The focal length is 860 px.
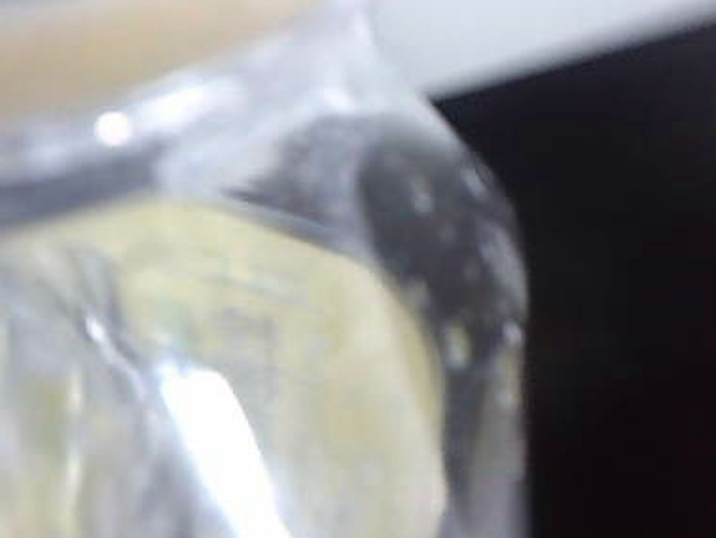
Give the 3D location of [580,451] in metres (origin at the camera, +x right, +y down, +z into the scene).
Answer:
(0.051, 0.042, 0.208)

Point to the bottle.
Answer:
(110, 400)

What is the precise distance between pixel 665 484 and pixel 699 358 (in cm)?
2.9

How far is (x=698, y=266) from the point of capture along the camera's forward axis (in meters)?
0.20

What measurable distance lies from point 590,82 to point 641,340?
0.06 m

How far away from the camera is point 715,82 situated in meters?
0.20

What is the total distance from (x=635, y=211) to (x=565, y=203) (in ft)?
0.05

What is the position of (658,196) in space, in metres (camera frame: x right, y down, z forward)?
(0.069, -0.017, 0.206)

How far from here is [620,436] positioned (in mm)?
206

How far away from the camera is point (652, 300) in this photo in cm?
20.5

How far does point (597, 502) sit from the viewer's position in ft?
0.68

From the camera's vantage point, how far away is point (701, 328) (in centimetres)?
20.2

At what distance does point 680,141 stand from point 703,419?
63 mm

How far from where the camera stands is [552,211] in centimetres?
21.2

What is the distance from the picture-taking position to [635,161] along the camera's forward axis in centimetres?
20.7
